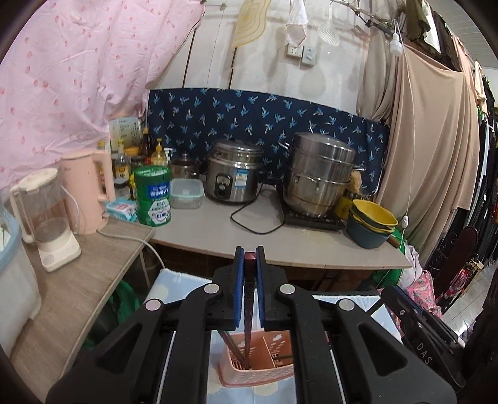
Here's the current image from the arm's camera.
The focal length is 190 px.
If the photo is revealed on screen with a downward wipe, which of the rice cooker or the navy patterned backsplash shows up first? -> the navy patterned backsplash
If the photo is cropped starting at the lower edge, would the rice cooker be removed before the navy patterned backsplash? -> yes
